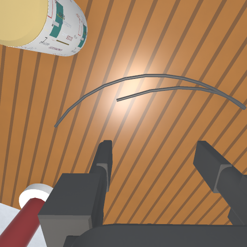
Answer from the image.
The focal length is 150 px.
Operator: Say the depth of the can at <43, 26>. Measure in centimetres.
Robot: 12.1 centimetres.
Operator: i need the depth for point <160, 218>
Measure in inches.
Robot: 13.1 inches.
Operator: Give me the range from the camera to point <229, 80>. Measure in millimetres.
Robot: 221 millimetres.
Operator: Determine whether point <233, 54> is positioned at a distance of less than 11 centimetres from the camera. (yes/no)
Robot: No.
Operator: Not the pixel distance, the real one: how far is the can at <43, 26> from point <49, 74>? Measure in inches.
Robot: 5.1 inches.
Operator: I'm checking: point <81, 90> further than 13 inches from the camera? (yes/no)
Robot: No.
